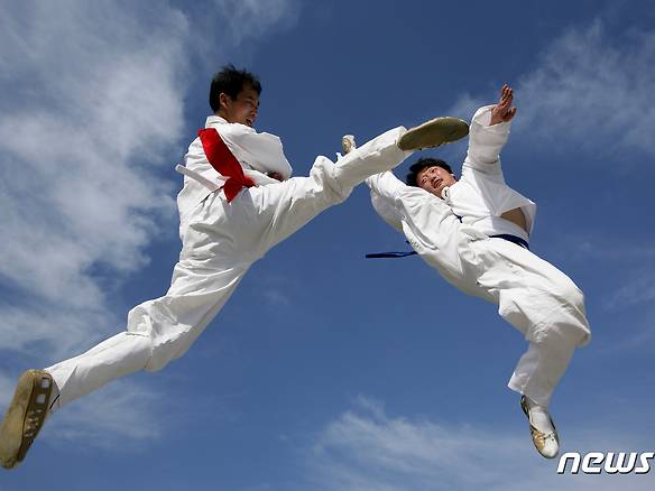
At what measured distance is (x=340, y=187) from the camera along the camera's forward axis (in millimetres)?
4819

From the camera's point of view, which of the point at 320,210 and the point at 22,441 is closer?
the point at 22,441

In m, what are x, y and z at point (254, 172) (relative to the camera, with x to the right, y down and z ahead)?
(-0.56, -0.56, 5.24)

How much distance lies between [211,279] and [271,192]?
77 centimetres

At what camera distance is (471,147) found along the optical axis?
553cm

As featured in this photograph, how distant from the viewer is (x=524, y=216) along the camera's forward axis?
5370 mm

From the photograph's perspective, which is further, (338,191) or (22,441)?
(338,191)

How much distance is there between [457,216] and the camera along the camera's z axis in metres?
5.38

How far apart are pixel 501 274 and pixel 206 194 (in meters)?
2.23

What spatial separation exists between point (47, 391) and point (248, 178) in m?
2.02

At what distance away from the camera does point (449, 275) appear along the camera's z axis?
5.17 metres

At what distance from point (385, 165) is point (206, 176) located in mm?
1392

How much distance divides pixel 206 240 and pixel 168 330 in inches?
27.4

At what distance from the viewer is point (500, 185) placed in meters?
5.43

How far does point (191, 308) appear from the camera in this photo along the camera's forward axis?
476 cm

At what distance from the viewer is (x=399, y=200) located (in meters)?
5.70

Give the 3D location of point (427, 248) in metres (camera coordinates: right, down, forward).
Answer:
(0.78, 0.02, 5.28)

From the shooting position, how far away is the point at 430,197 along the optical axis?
551 cm

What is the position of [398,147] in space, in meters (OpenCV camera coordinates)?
(0.48, -0.66, 4.58)

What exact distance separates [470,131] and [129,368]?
3.17m

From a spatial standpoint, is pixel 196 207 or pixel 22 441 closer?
pixel 22 441
